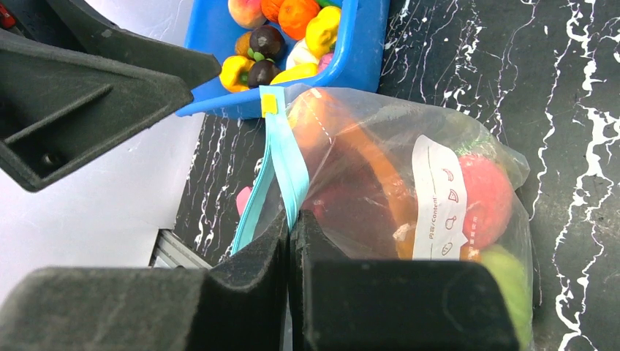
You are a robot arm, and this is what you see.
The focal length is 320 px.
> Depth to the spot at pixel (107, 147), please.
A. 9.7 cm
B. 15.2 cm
B
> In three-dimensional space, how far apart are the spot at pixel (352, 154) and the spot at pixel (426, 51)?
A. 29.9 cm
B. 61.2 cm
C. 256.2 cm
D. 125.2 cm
A
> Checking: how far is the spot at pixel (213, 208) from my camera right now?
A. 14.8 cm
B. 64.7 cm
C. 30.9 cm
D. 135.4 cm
B
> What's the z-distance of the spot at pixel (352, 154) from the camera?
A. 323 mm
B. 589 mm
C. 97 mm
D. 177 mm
D
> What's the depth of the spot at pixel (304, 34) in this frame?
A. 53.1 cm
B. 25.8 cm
A
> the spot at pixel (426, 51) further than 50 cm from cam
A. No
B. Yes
A
